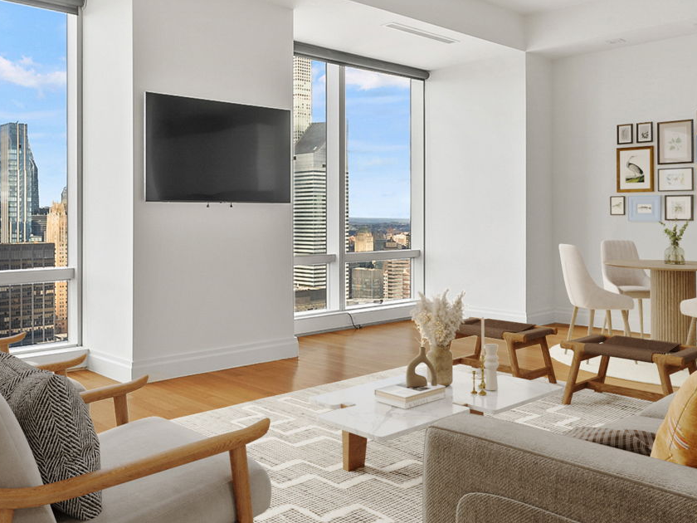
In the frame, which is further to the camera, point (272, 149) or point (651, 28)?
point (651, 28)

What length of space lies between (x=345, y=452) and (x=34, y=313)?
2835mm

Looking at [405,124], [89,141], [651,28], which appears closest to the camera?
[89,141]

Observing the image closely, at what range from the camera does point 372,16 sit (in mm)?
5587

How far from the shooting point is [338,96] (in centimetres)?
688

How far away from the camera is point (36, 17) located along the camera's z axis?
472cm

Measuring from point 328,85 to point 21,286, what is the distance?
11.6 ft

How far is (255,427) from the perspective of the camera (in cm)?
180

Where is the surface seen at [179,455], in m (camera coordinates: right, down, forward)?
(-0.40, 0.45, 1.63)

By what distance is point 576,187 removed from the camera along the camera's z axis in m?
7.25

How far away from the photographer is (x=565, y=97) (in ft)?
23.9

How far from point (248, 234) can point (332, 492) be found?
2.75 meters

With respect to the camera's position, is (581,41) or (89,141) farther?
(581,41)

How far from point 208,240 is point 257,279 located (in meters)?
0.55

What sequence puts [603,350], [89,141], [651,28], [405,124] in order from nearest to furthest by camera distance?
[603,350], [89,141], [651,28], [405,124]

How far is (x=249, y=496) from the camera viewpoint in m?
1.79

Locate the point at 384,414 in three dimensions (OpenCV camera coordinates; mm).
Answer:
(133, 634, 3036)

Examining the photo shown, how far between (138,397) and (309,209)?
10.2 ft

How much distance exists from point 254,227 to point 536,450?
3967 millimetres

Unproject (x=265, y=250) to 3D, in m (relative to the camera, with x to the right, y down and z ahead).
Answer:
(-0.67, -0.10, 5.40)

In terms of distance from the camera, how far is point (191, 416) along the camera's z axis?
3874 mm

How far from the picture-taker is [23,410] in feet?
5.05
